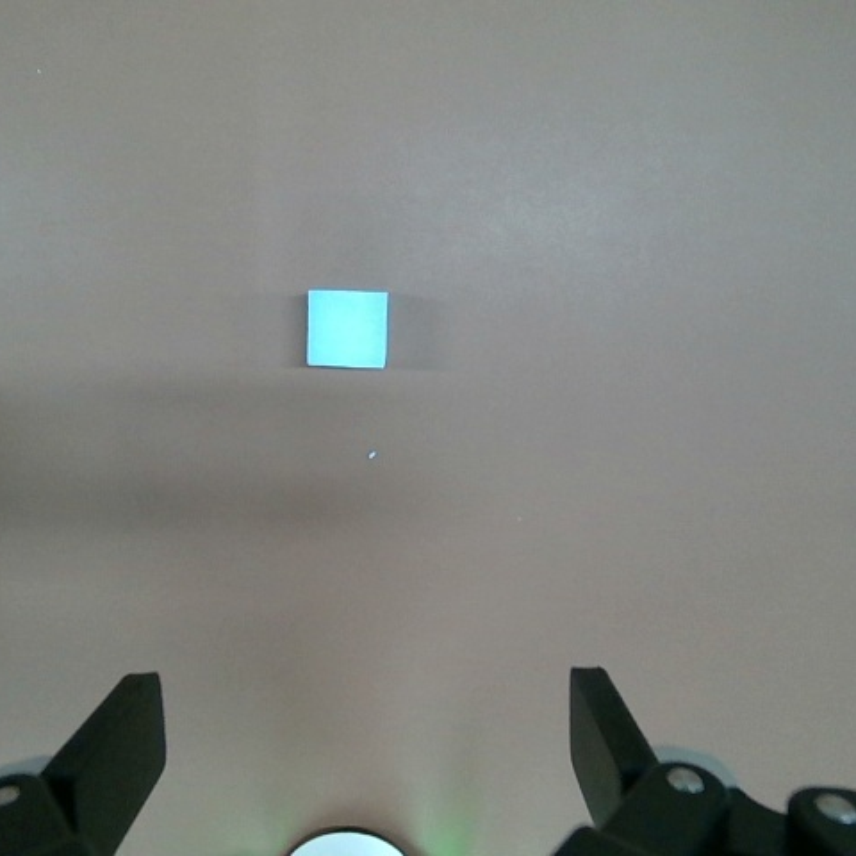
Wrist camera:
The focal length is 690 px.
1. What planar move lines the claw up with the light blue block seen at x=346, y=320, no forward motion?
36 millimeters left, then 101 millimeters up
2. What is the remaining forward travel for the fingers to reach the light blue block seen at x=346, y=320?
Around 385 millimeters
